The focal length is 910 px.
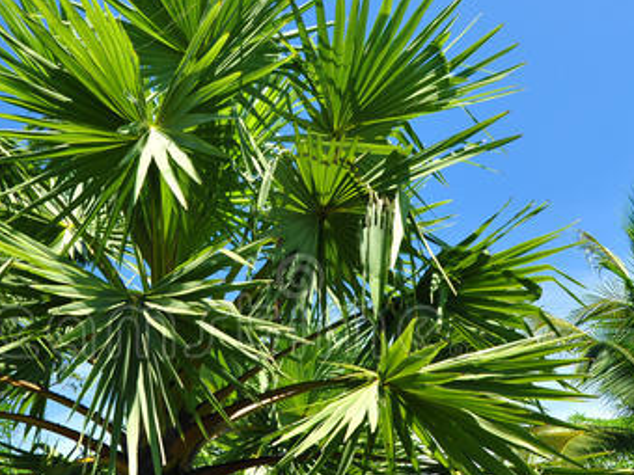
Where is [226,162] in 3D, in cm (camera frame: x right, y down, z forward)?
(-75, -61, 750)

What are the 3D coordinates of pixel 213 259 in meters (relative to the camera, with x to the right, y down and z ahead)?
(-0.74, 0.16, 6.42)

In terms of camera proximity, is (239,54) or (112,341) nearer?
(112,341)

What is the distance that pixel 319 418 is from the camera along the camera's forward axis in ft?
18.3

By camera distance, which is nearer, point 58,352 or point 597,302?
point 58,352

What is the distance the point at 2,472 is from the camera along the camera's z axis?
23.6 ft

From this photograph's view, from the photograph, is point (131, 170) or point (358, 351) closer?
point (131, 170)

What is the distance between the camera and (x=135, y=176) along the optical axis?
6.11 m

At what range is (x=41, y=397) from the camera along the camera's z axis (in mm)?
7482

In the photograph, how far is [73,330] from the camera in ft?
19.1

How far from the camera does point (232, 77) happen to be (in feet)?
20.2

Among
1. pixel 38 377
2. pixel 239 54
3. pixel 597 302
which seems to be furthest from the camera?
pixel 597 302

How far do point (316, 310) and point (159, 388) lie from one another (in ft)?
5.11

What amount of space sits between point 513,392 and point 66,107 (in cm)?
350

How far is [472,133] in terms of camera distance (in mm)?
7028

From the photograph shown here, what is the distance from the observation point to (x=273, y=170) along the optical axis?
6674 millimetres

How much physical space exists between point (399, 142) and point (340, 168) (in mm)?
932

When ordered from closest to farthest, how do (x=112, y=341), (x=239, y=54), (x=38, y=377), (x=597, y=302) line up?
(x=112, y=341) < (x=239, y=54) < (x=38, y=377) < (x=597, y=302)

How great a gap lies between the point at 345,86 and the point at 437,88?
2.54 ft

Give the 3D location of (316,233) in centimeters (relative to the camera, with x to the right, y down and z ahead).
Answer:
(-2, -3, 721)

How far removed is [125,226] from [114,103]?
1.53 metres

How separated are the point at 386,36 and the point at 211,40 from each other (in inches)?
51.6

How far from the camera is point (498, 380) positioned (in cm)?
569
